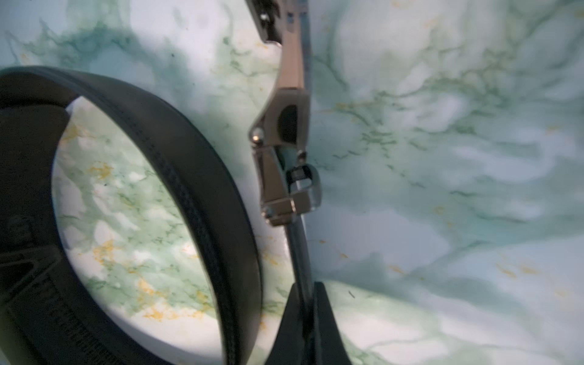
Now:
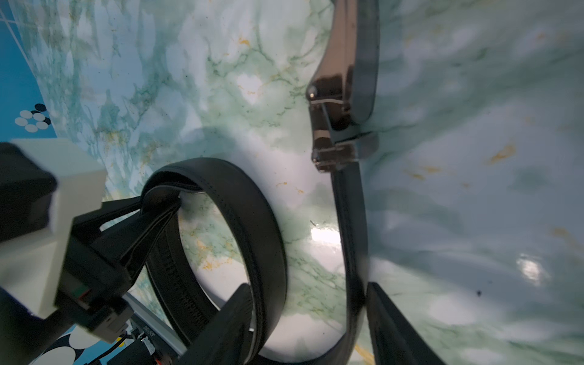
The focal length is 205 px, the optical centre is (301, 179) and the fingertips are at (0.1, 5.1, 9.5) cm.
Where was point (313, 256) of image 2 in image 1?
[343, 330]
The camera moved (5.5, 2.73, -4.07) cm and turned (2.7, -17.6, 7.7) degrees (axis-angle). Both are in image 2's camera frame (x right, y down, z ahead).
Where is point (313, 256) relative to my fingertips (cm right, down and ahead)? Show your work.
In image 1: (343, 330)
Lens distortion: small
With the camera's turn undone = (343, 330) rotated by (-2.7, 17.6, -7.7) degrees = (445, 356)
Disparity in x = 445 − 313 = 132 px
Pixels from centre = 445 − 301 = 144 px
Depth = (focal length × move right − pixels from centre × move ahead) / disparity = (205 × 5.5 − 144 × (-4.07)) / 132 = (1127.5 − (-586.08)) / 132 = 1713.58 / 132 = 13.0 cm
Right of the camera ≈ 0.8 cm
Down from the camera ≈ 4.6 cm
From the fingertips = (right, down, depth) − fingertips = (0.8, 4.6, 13.0) − (0.1, 5.1, 9.5) = (0.7, -0.5, 3.5) cm
If I closed now, would that point be between the fingertips? no
